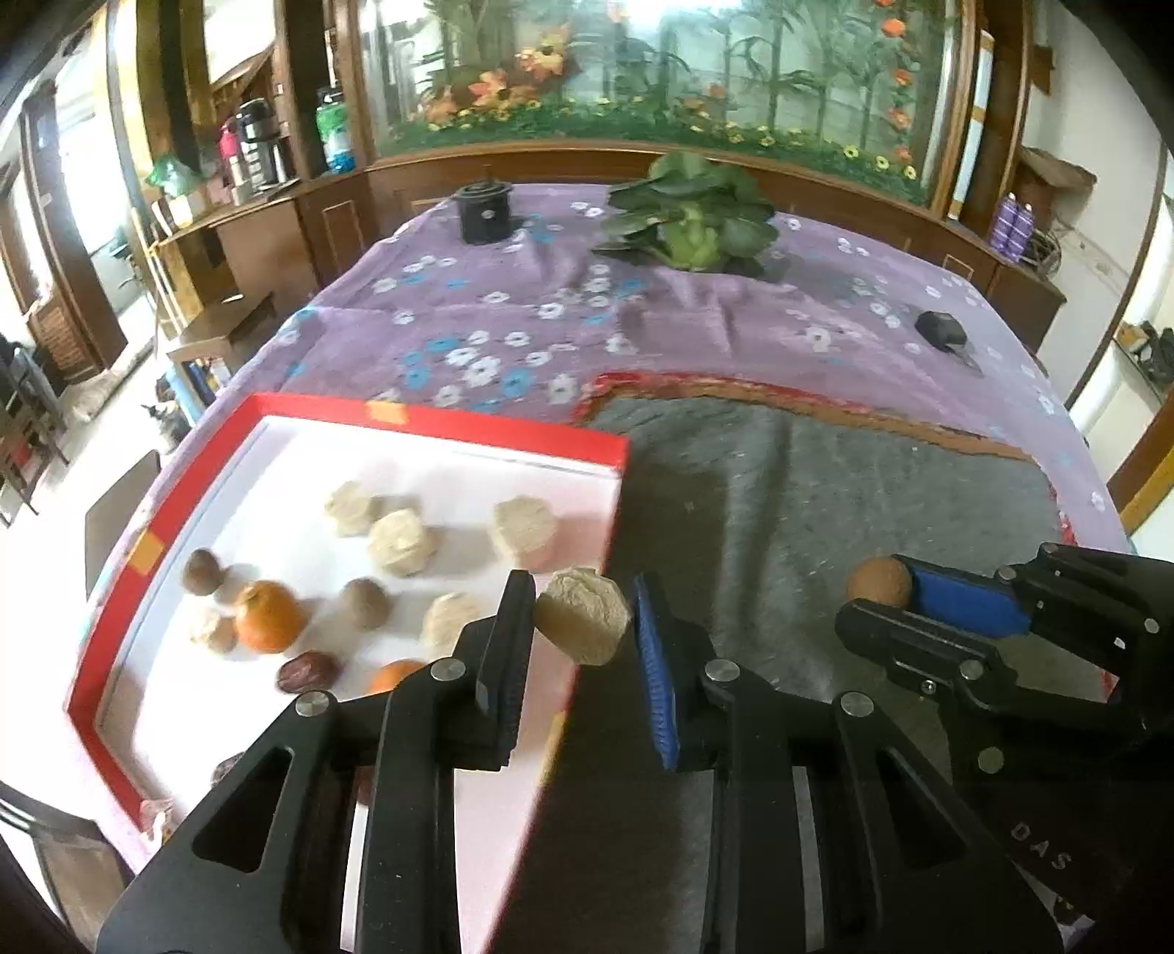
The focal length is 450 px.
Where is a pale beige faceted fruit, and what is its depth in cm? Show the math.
Position in the image: (582, 615)
Edges: (546, 582), (620, 644)
Size in the image = √((620 − 546)² + (644 − 582)²) = 97 px
Real size ≈ 2.5 cm
Depth = focal length × real size / size in the image = 450 × 2.5 / 97 = 11.6 cm
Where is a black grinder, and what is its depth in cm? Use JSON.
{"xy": [483, 211], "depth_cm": 41.6}
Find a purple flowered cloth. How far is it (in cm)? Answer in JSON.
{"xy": [661, 323], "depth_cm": 32.8}
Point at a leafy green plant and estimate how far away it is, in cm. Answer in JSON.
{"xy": [690, 221], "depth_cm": 34.7}
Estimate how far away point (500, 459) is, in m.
0.233
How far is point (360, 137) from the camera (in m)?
0.948
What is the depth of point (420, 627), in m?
0.173
